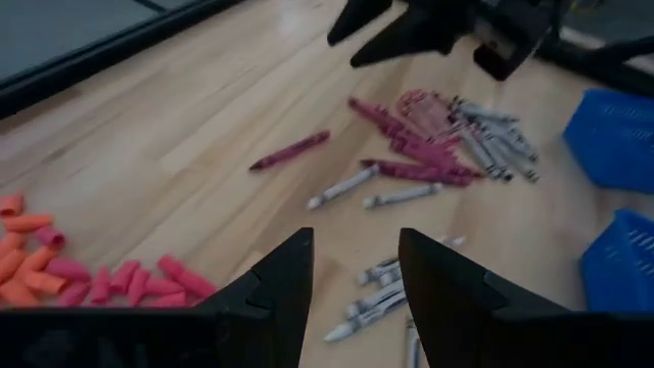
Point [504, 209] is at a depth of 32.6 cm.
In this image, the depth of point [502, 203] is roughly 33.0 cm.
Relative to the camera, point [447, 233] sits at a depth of 29.5 cm.
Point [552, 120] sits 44.1 cm from the camera.
